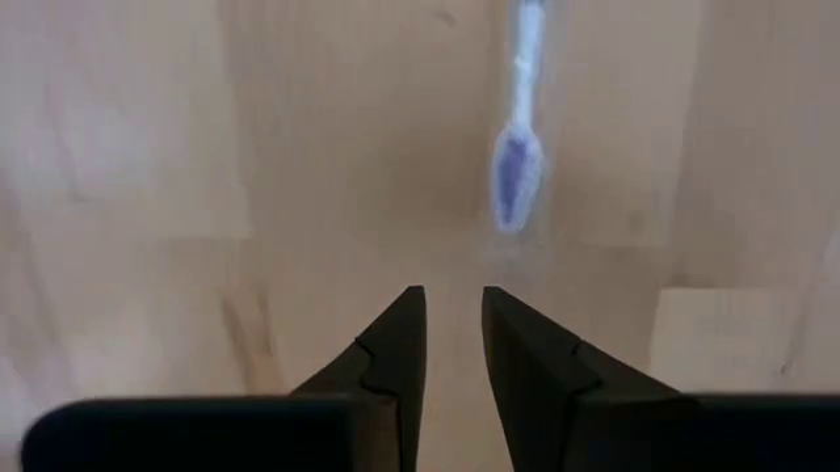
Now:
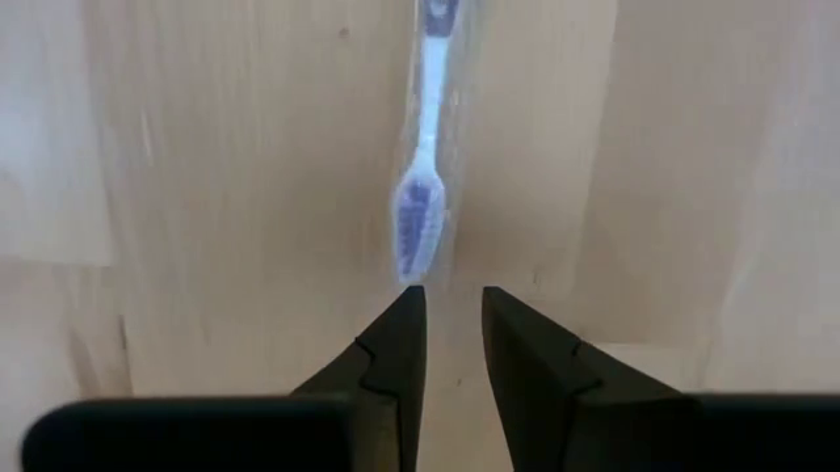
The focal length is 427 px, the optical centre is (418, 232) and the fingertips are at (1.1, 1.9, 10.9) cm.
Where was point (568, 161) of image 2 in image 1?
[660, 111]
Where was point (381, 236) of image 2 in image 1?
[483, 189]
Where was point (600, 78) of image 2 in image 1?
[692, 26]
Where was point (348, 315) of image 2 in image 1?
[455, 267]
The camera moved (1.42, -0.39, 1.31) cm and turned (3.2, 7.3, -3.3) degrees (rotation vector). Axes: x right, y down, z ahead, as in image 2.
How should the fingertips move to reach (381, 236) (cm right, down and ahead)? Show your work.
Match in image 1: (483, 189)
Lens distortion: small
Without the rotation = (483, 189) rotated by (-3.2, -7.3, 3.3) degrees = (430, 216)
Shift in x = 430 − 381 = 49 px
Pixels from centre = 430 − 418 = 12 px
Depth = (focal length × move right − pixels from centre × move ahead) ÷ shift = (427 × 1.42 − 12 × 1.31) ÷ 49 = (606.34 − 15.72) ÷ 49 = 590.62 ÷ 49 = 12.1 cm
Right of the camera = (x − centre x) × depth ÷ focal length = (381 − 418) × 12.1 ÷ 427 = -1.0 cm
Down from the camera = (y − centre y) × depth ÷ focal length = (236 − 232) × 12.1 ÷ 427 = 0.1 cm
From the fingertips = (right, down, depth) − fingertips = (-1.0, 0.1, 12.1) − (1.1, 1.9, 10.9) = (-2.1, -1.8, 1.2) cm
If I closed now, would that point be between the fingertips? no
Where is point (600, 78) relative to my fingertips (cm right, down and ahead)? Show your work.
Match in image 1: (692, 26)
Lens distortion: small, but the shift is too small to rely on once the turn is undone
Estimated depth ≈ 11.2 cm
Right of the camera = (x − centre x) × depth ÷ focal length = (600 − 418) × 11.2 ÷ 427 = 4.8 cm
Down from the camera = (y − centre y) × depth ÷ focal length = (78 − 232) × 11.2 ÷ 427 = -4.0 cm
From the fingertips = (right, down, depth) − fingertips = (4.8, -4.0, 11.2) − (1.1, 1.9, 10.9) = (3.7, -5.9, 0.3) cm
If I closed now, would that point be between the fingertips? no
